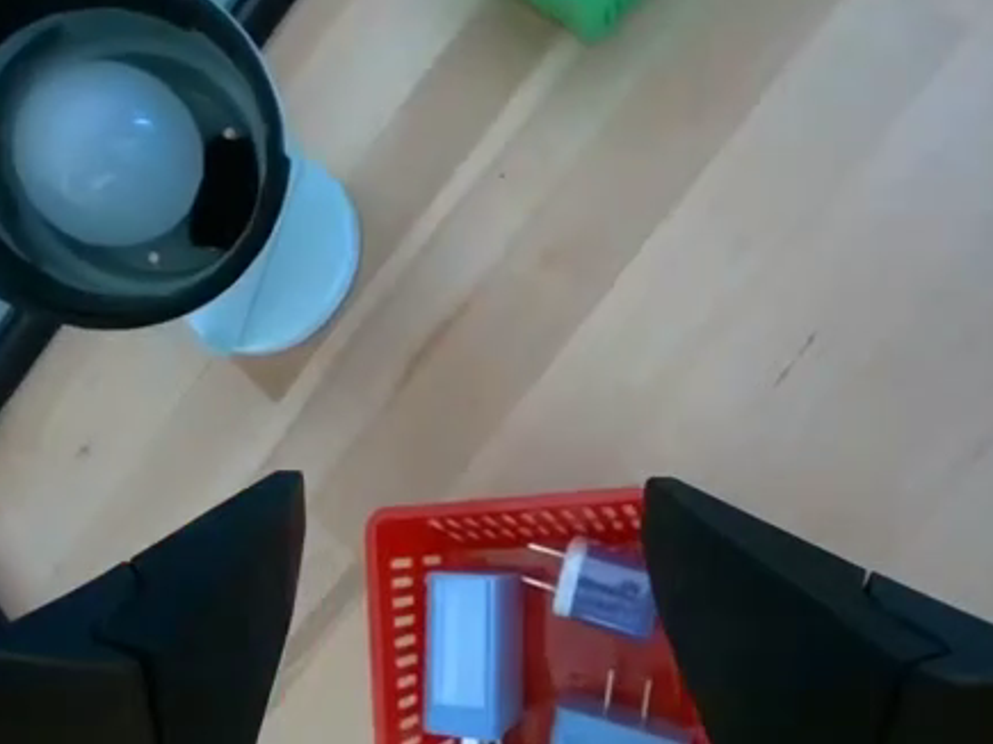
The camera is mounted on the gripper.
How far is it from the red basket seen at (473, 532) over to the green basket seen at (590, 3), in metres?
0.218
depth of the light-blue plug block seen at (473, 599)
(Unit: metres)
0.256
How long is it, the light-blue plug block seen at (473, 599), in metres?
0.054
